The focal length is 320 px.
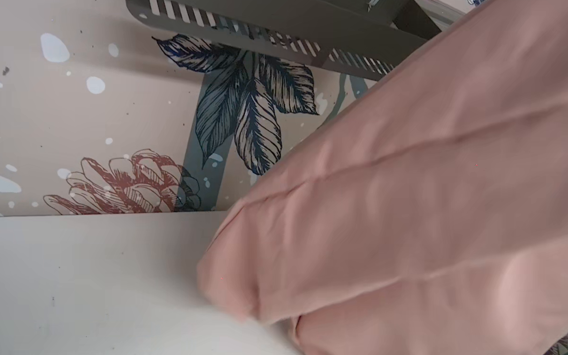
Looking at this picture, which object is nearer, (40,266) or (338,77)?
(40,266)

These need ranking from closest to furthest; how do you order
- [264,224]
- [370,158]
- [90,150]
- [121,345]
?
[370,158] → [264,224] → [121,345] → [90,150]

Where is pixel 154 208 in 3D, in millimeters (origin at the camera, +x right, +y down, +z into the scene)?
(-244, 55, 566)

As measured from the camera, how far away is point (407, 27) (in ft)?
1.69

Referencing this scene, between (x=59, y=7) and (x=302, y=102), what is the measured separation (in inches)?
15.83

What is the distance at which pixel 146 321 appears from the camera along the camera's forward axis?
1.286 feet

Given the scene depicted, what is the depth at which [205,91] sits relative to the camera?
0.50 metres

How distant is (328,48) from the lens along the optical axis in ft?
1.19

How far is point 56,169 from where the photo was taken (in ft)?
1.42

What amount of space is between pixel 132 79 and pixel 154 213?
225 mm

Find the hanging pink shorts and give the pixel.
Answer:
(437, 220)

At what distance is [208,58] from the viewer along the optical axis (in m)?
0.47

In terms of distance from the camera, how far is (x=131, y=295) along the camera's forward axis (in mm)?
410

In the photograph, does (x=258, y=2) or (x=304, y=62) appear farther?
(x=304, y=62)

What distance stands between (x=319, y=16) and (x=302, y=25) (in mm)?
17

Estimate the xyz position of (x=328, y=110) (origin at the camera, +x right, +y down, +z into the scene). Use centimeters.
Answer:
(8.0, -11.9, 66.3)

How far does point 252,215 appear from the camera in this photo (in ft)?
1.06

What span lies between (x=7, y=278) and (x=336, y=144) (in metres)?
0.42
